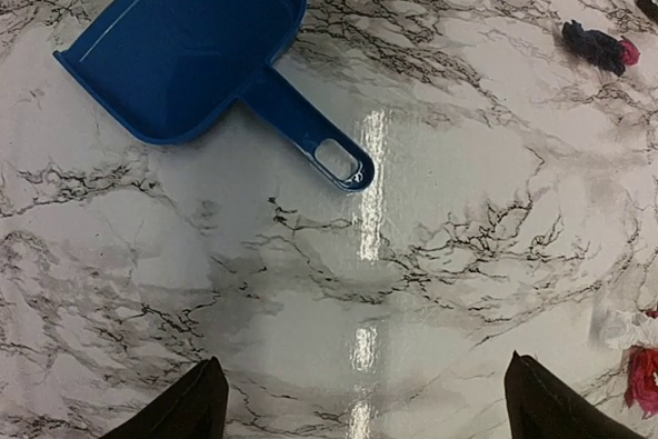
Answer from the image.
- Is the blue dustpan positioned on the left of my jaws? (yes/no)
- yes
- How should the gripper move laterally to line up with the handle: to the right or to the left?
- left
